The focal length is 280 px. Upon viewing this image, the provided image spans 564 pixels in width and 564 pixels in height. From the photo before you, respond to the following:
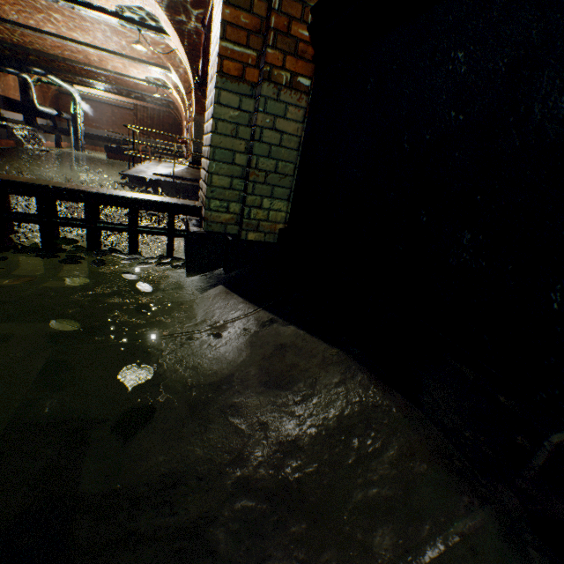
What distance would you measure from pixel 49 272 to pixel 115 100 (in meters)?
35.5

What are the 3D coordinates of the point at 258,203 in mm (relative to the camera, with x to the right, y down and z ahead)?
(-184, -622, 2223)

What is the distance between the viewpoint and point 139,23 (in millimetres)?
8945

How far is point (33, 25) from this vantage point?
1150 centimetres

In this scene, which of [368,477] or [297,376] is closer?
[368,477]

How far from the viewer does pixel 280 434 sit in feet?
3.32

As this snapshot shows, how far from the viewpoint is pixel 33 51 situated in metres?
15.3

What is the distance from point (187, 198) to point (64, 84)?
25.6 m

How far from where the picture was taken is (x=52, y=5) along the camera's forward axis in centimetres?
997

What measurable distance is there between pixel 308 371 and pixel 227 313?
0.75 metres

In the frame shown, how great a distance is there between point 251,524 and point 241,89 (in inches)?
94.5

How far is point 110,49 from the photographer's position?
12.6m

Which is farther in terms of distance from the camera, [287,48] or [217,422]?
[287,48]

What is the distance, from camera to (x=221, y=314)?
5.84 ft

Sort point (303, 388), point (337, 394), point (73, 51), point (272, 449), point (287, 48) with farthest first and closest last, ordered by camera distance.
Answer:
point (73, 51)
point (287, 48)
point (303, 388)
point (337, 394)
point (272, 449)

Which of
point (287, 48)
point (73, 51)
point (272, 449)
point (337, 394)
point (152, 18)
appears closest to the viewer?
point (272, 449)

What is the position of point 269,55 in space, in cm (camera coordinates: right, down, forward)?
(-8, -149, 185)

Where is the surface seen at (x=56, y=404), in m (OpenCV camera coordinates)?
(-0.90, 0.49, 1.13)

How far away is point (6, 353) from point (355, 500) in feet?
5.98

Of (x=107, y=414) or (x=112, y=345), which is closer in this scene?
(x=107, y=414)

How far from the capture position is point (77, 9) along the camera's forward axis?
8.61m

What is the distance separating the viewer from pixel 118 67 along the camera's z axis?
633 inches

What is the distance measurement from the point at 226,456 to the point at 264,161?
1.89 m
